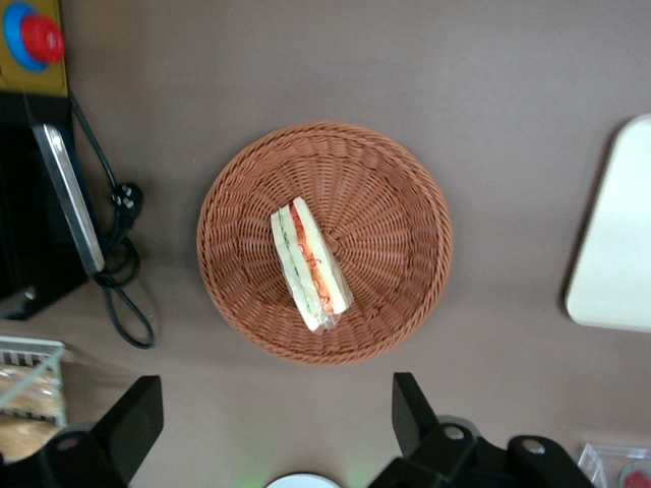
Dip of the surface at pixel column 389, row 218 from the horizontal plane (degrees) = 11
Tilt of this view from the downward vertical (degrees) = 17
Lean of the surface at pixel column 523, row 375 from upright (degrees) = 90
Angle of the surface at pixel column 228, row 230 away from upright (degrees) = 33
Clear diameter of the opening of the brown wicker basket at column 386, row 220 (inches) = 11
